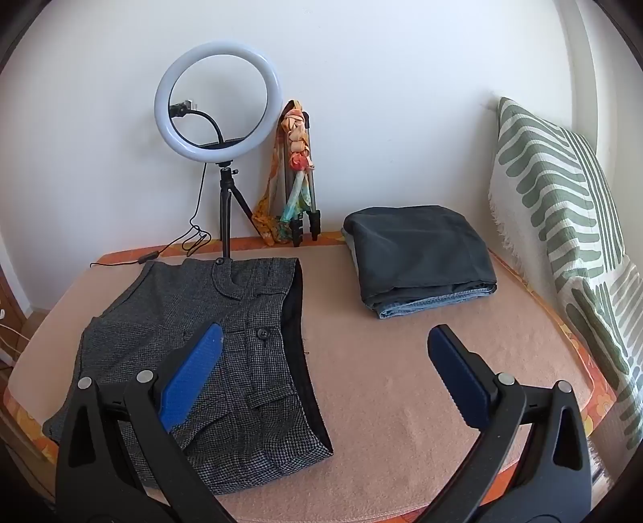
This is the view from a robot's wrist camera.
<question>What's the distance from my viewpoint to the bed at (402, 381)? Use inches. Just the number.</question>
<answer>10</answer>
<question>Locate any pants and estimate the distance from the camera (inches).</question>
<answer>(234, 365), 11 inches</answer>
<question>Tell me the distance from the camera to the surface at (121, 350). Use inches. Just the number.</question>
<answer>10</answer>
